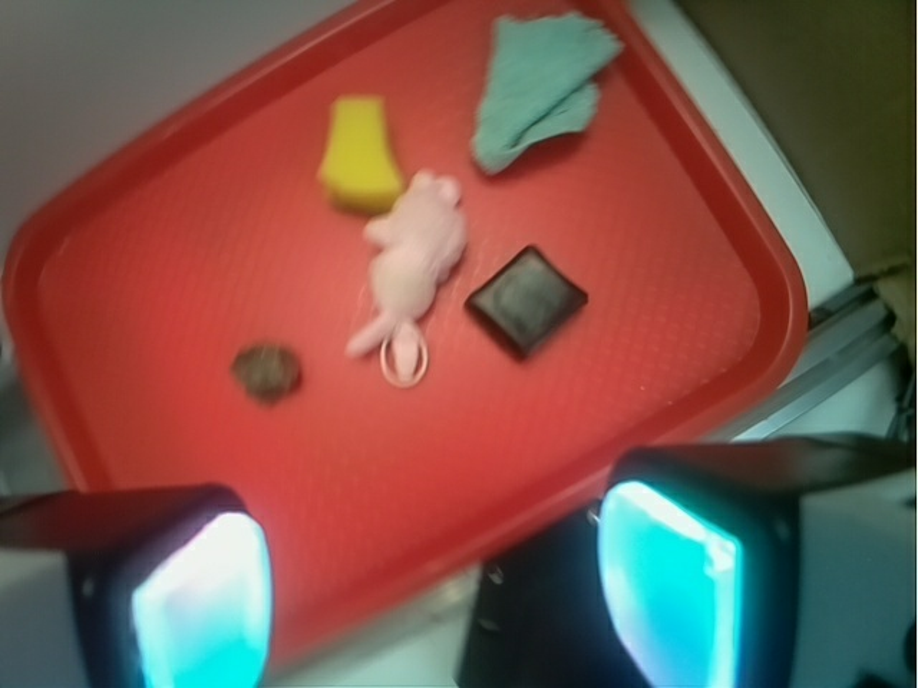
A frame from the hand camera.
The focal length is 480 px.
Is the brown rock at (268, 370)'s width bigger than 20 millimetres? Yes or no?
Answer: Yes.
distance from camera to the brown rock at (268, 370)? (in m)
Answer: 0.243 metres.
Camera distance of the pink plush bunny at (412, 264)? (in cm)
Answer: 23.8 centimetres.
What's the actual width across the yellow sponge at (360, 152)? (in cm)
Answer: 3.7 centimetres.
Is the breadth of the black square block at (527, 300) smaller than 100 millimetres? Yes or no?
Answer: Yes.
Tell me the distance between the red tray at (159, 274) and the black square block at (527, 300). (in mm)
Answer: 212 millimetres.
